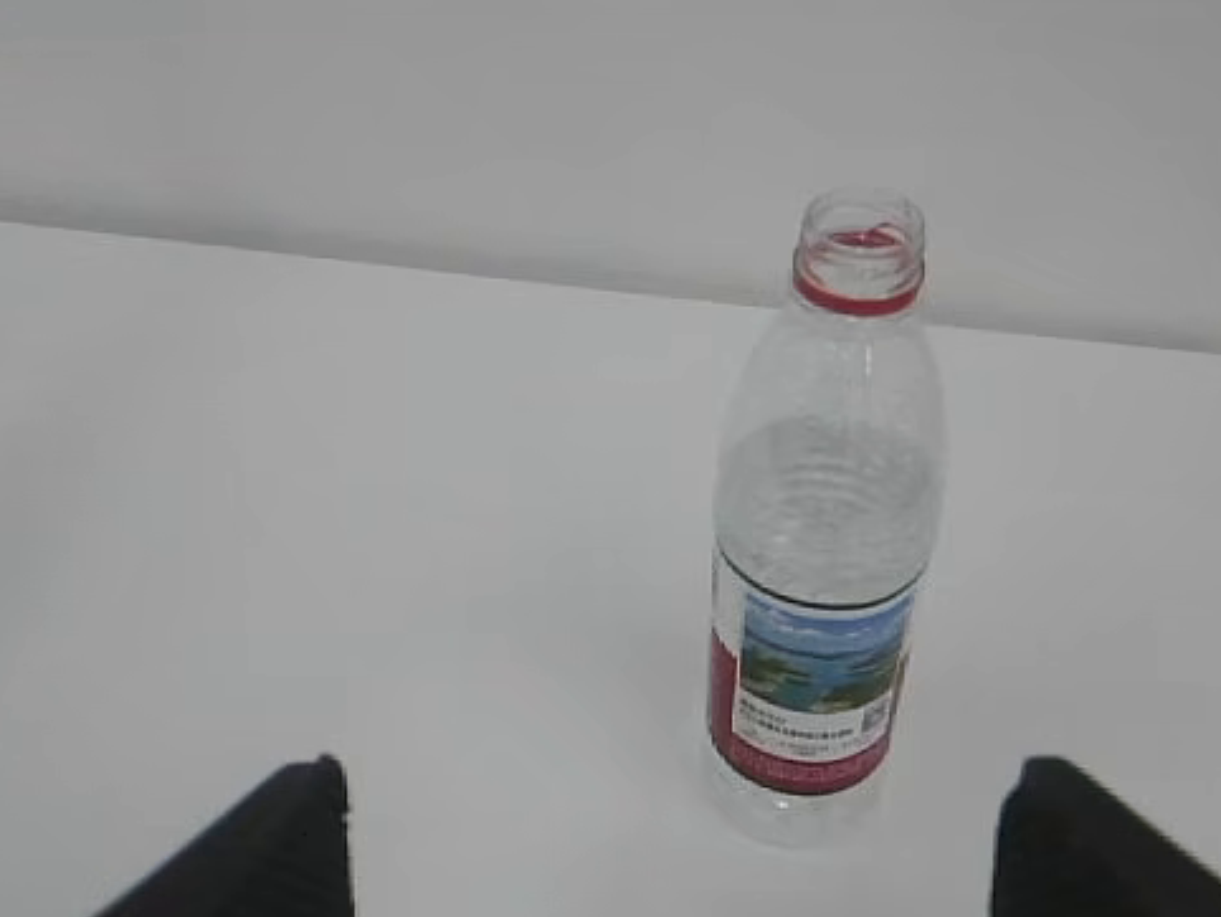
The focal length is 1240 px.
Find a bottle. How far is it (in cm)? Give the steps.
Location: (827, 515)
Edge pixels: (714, 514), (935, 521)
Apparent span = sqrt((935 - 714)^2 + (521 - 514)^2) = 221 px
Real span: about 5.9 cm
Depth = focal length * real span / apparent span = 1240 * 5.9 / 221 = 33.1 cm
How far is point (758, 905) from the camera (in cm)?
40.8
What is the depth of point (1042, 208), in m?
0.60
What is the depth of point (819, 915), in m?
0.41
